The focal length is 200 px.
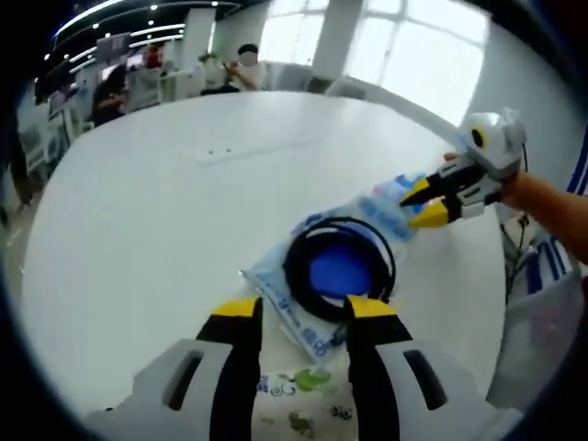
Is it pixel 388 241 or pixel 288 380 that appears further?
pixel 388 241

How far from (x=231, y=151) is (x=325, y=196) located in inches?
7.71

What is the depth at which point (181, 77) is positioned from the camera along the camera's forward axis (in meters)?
1.768

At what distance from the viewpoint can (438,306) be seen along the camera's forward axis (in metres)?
0.181

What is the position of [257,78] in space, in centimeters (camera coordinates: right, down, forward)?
(-49.4, -153.2, 174.9)

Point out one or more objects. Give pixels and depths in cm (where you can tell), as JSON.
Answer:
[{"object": "white table", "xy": [166, 220], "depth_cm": 19.6}, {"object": "coiled black cable", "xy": [339, 267]}]

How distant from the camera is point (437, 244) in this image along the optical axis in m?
0.265

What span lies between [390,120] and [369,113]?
13.4cm

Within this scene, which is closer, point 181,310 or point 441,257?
point 181,310

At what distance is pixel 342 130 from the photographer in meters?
0.563

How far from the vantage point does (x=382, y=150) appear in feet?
1.684

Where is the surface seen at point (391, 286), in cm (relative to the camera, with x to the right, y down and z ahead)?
(8.6, 6.8, 16.5)

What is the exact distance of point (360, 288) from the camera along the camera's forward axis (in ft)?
0.575

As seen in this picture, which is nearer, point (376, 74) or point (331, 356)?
point (331, 356)

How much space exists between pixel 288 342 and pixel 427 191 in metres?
0.240

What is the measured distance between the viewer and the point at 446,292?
0.648 ft

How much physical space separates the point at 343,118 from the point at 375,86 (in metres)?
1.976

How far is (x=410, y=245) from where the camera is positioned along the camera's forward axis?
25.0 centimetres
